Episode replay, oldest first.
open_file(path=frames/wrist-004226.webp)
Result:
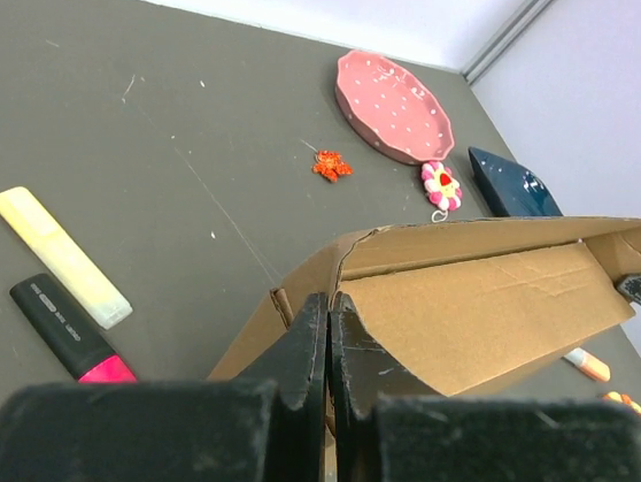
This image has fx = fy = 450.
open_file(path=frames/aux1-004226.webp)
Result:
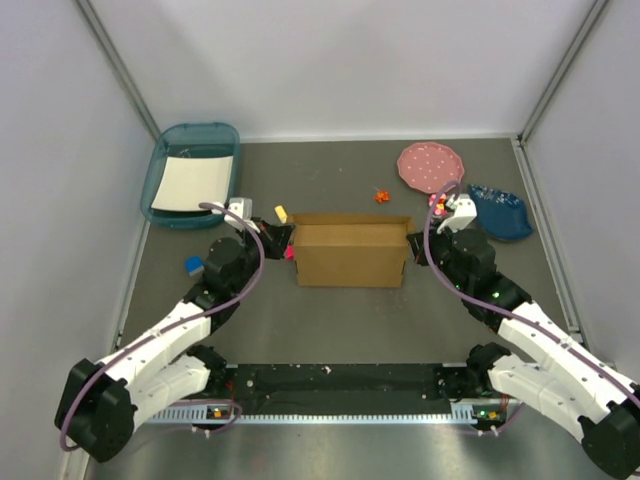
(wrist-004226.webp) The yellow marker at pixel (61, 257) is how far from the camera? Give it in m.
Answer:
approximately 0.300 metres
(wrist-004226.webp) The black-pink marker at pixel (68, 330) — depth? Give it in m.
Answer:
approximately 0.278 metres
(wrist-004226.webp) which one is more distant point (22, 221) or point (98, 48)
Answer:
point (98, 48)
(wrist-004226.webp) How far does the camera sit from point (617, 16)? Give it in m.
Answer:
approximately 0.682 metres
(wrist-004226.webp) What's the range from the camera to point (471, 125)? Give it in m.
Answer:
approximately 0.750 metres
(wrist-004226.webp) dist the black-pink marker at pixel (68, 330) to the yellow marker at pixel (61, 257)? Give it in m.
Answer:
approximately 0.053 metres
